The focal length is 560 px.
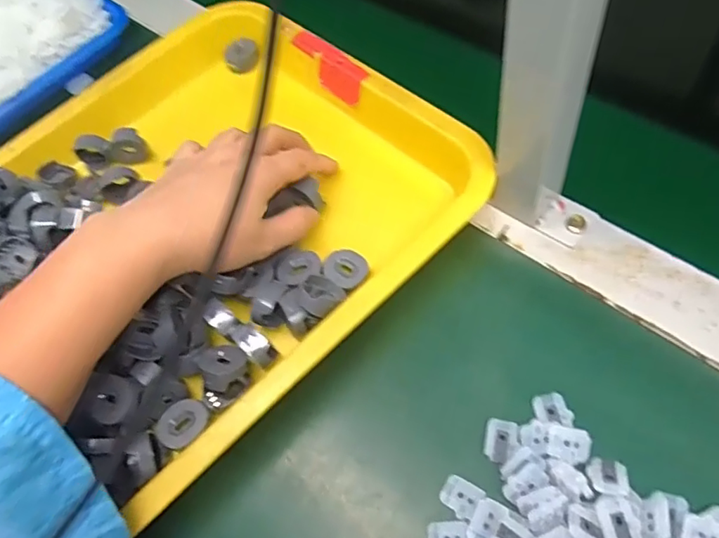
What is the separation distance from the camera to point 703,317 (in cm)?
30.9

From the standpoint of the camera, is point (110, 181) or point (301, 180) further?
point (110, 181)

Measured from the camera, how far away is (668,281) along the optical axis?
0.321m

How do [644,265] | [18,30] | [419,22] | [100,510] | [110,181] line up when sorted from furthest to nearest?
[419,22]
[18,30]
[110,181]
[644,265]
[100,510]

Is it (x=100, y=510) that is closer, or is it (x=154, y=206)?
(x=100, y=510)

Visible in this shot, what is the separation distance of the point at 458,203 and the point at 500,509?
0.558 ft

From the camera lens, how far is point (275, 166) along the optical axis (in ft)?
1.090

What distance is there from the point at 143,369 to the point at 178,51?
0.273 metres

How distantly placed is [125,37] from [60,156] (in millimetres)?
142

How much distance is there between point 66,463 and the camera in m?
0.235

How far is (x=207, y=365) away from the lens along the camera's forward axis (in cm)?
31.1

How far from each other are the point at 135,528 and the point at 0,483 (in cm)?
7.5

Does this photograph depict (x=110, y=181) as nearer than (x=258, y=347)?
No

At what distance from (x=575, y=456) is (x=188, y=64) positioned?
0.403m

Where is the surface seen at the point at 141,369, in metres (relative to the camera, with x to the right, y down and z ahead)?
(-0.126, 0.058, 0.322)

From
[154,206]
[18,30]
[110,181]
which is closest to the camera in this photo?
[154,206]

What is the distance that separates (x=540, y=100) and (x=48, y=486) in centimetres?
27.7

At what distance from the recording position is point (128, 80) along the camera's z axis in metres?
0.448

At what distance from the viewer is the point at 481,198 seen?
1.094ft

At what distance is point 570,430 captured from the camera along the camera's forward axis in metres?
0.283

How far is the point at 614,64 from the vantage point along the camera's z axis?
3.034 feet

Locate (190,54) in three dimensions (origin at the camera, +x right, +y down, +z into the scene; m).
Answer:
(-0.139, -0.176, 0.458)

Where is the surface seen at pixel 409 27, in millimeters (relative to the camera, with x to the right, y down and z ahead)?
(55, -266, 617)
